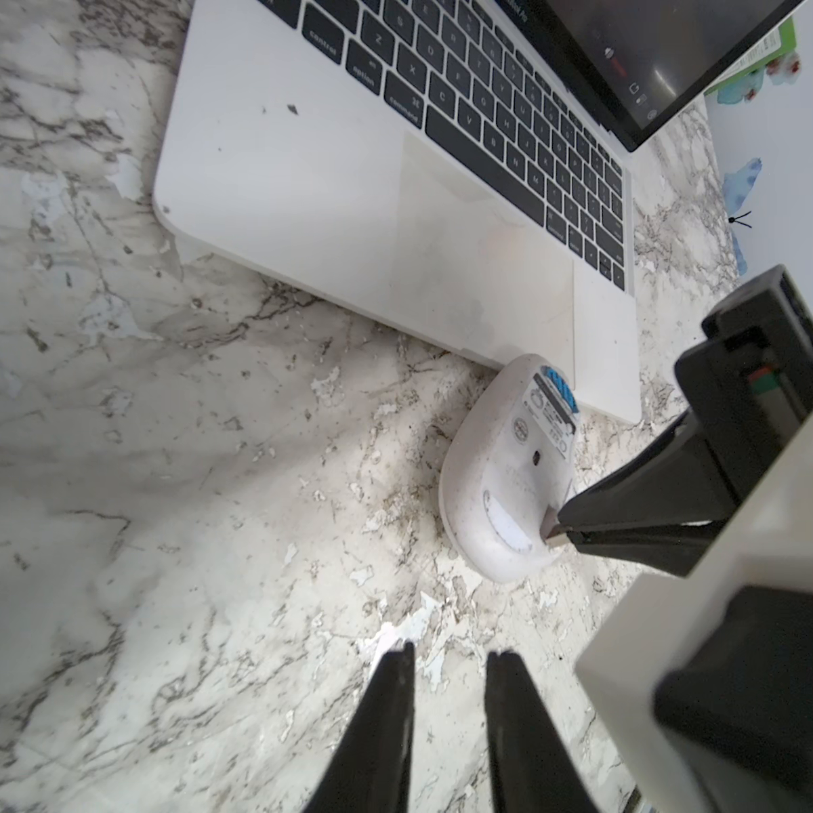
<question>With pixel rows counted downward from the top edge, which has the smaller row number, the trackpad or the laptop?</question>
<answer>the laptop</answer>
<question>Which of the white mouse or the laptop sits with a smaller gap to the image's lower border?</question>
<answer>the white mouse</answer>
